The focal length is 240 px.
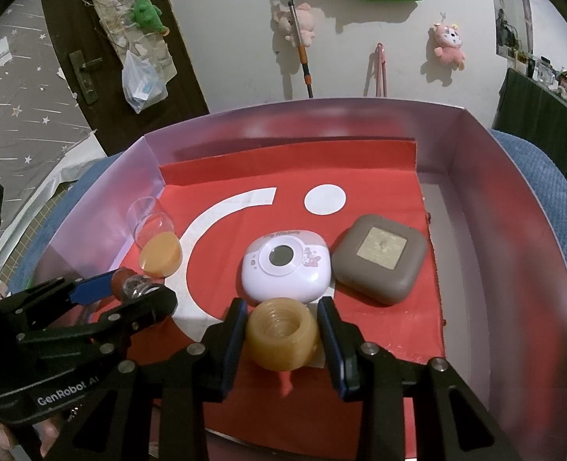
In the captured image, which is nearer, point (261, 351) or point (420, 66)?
point (261, 351)

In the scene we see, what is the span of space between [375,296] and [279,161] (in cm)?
14.0

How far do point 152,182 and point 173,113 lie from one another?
109.0cm

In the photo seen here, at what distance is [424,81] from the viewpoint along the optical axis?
91.9cm

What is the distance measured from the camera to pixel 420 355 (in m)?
0.094

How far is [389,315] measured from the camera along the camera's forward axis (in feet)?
0.375

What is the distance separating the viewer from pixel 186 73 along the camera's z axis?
3.620ft

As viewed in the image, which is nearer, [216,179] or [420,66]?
[216,179]

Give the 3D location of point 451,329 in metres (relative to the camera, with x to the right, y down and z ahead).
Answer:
(0.092, 0.052, 0.099)

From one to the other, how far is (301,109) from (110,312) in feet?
0.623

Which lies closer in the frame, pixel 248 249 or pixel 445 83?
pixel 248 249

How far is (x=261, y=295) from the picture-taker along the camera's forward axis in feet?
0.405

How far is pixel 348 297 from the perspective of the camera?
12.8 centimetres

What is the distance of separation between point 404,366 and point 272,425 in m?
0.071

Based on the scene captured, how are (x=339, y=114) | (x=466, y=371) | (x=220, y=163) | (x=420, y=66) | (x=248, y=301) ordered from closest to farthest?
(x=466, y=371)
(x=248, y=301)
(x=339, y=114)
(x=220, y=163)
(x=420, y=66)

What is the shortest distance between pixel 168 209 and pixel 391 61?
4.178ft

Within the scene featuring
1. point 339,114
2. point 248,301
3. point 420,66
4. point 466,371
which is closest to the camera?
point 466,371

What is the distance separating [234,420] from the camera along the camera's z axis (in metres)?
0.092

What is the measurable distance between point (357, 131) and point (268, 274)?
0.132 m

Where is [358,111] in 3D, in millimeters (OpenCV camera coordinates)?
(57, -92, 162)

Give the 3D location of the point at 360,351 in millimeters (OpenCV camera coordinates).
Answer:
(27, 41, 72)

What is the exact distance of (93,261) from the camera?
17.1 centimetres

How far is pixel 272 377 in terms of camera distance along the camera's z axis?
0.350ft
